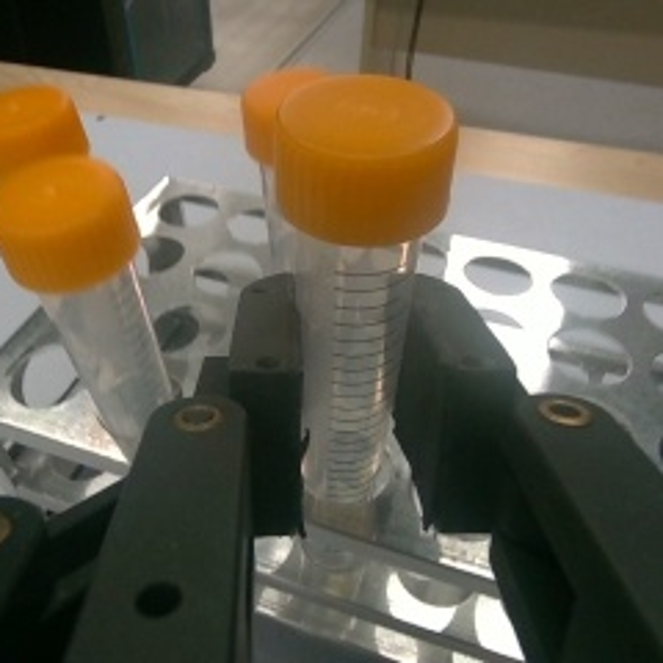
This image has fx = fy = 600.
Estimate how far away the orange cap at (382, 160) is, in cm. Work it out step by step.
Real size ≈ 1.8 cm
Endpoints: (274, 160), (451, 160)
Size in the image = 451 - 274 = 177 px
Depth = focal length * real size / size in the image = 600 * 1.8 / 177 = 6.1 cm
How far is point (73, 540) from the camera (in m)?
0.063
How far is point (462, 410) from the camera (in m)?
0.075
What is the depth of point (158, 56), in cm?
166.3
